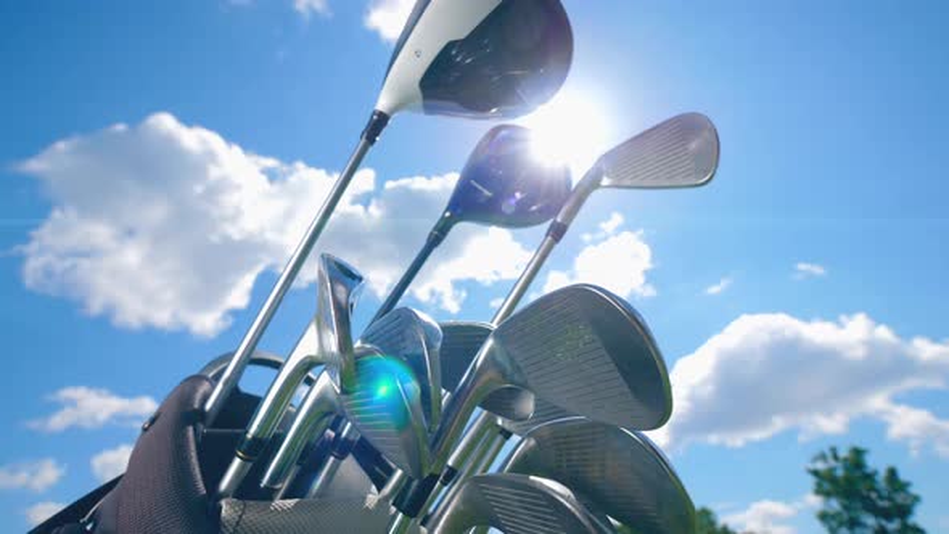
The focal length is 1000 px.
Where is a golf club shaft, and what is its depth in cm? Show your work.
Position in the image: (291, 272)
Edges: (205, 423), (382, 115)
Span in pixels = √((382 − 205)² + (423 − 115)²) = 355 px
Real span ≈ 28.0 cm
Distance from the camera = focal length × real span / span in pixels = 1000 × 28.0 / 355 = 78.9 cm
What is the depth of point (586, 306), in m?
0.558
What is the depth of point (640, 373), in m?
0.547
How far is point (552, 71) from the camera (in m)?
0.818
